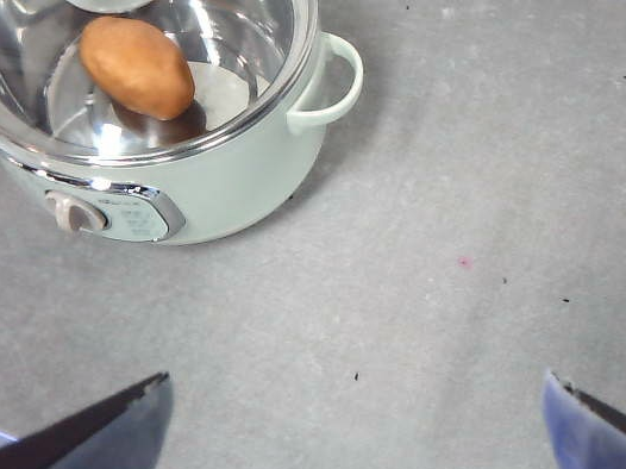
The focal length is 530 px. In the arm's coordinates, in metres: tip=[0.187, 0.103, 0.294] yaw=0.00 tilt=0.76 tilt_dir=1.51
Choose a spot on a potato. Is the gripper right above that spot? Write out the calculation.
Potato: pixel (135, 67)
Going straight down, the gripper lands at: (339, 463)
Offset right in the picture: about -0.154 m
Offset up in the picture: about 0.252 m
Picture right, in the arm's axes = (cos(yaw), sin(yaw)) = (cos(0.00), sin(0.00)) = (1.000, 0.000)
Picture up, in the arm's axes = (-sin(yaw), cos(yaw)) = (0.000, 1.000)
Move = offset right * picture right + offset up * picture up = -0.154 * (1.000, 0.000) + 0.252 * (0.000, 1.000) = (-0.154, 0.252) m
New position = tip + move = (0.187, 0.103) + (-0.154, 0.252) = (0.033, 0.355) m
Length of the move = sqrt((-0.154)^2 + 0.252^2) = 0.295 m
Lined up (within 0.02 m)? 0.295 >= 0.02, so no
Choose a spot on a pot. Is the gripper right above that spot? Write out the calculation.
Pot: pixel (218, 179)
Going straight down, the gripper lands at: (339, 463)
Offset right in the picture: about -0.088 m
Offset up in the picture: about 0.169 m
Picture right, in the arm's axes = (cos(yaw), sin(yaw)) = (cos(0.00), sin(0.00)) = (1.000, 0.000)
Picture up, in the arm's axes = (-sin(yaw), cos(yaw)) = (0.000, 1.000)
Move = offset right * picture right + offset up * picture up = -0.088 * (1.000, 0.000) + 0.169 * (0.000, 1.000) = (-0.088, 0.169) m
New position = tip + move = (0.187, 0.103) + (-0.088, 0.169) = (0.099, 0.272) m
Length of the move = sqrt((-0.088)^2 + 0.169^2) = 0.191 m
Lined up (within 0.02 m)? 0.191 >= 0.02, so no
